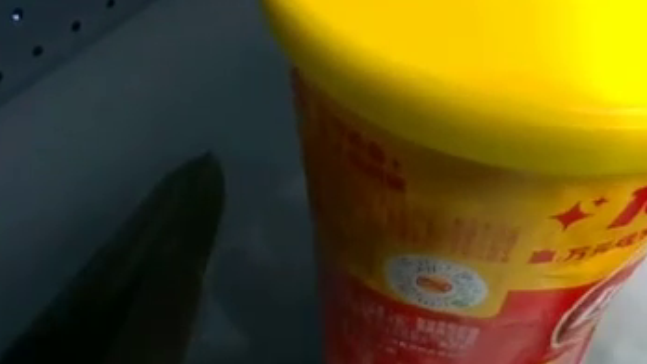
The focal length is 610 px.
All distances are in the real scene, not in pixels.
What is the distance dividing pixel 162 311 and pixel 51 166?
0.828 ft

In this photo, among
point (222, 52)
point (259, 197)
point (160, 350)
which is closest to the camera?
point (160, 350)

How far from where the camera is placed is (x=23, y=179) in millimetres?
321

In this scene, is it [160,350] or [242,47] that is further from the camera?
[242,47]

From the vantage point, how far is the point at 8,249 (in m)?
0.297

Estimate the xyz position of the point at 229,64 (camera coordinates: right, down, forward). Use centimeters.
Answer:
(-5.2, -6.8, 36.5)

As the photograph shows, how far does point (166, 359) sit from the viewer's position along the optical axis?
9.9 centimetres

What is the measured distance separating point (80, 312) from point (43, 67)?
11.94 inches

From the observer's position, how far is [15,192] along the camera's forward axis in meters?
0.316

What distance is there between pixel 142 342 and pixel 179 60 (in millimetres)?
298

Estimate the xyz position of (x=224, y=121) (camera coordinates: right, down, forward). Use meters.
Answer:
(-0.051, -0.032, 0.337)

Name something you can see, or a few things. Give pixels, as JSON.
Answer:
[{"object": "can", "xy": [512, 231]}]

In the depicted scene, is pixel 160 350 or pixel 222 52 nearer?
pixel 160 350

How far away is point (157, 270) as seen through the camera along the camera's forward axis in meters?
0.096

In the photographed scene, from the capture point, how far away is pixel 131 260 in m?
0.096

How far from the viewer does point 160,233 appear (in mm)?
102

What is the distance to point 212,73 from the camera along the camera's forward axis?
1.181 feet

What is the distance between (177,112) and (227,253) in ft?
0.316
